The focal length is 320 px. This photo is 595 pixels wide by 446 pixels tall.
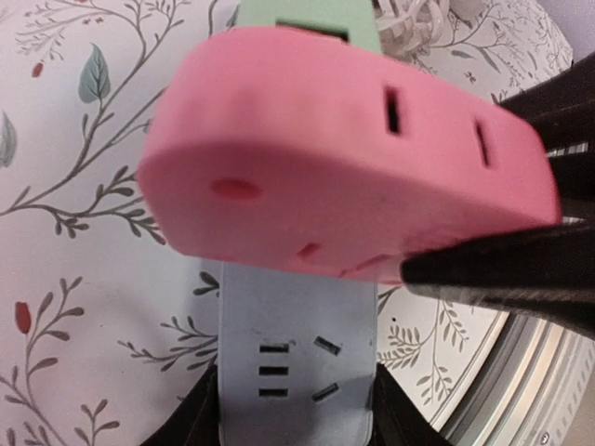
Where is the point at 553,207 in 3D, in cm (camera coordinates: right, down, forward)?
(3.5, -0.2, 3.3)

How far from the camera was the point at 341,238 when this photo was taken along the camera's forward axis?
45 millimetres

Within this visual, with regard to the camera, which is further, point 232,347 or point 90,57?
point 90,57

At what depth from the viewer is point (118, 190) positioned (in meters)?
0.099

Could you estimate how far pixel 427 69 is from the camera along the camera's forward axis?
0.163 meters

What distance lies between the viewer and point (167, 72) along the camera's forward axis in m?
0.113

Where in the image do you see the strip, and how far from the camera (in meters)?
[297,353], 0.080 meters

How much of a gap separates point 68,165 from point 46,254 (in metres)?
0.033

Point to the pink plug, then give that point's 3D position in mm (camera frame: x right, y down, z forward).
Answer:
[344,158], at (4, -5, 26)

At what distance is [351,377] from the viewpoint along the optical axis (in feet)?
0.263

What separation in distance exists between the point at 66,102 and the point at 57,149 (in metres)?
0.020

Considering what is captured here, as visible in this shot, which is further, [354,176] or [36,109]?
[36,109]

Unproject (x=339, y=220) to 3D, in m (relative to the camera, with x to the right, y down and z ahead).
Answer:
(0.006, 0.000, 0.038)

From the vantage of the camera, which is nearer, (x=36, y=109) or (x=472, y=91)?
(x=36, y=109)

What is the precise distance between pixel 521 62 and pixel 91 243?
34.5 centimetres

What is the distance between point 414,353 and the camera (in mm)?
122

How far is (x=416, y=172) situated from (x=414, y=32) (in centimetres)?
15.3

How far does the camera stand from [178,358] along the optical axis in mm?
95

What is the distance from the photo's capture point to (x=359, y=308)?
0.277ft
